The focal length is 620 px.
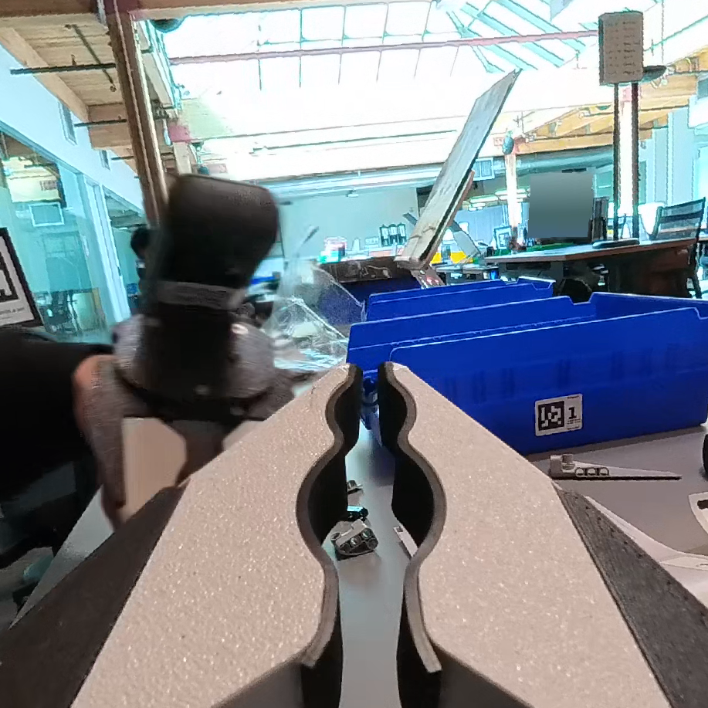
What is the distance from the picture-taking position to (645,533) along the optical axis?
1.113 ft

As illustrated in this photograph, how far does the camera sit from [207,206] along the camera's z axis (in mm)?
239

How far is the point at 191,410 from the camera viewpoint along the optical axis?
11.01 inches

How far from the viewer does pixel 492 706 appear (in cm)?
6.2

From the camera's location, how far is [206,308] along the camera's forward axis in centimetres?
30.4

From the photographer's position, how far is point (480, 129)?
1.441 metres

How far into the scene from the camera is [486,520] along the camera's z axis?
86mm

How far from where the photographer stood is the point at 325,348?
1014 mm
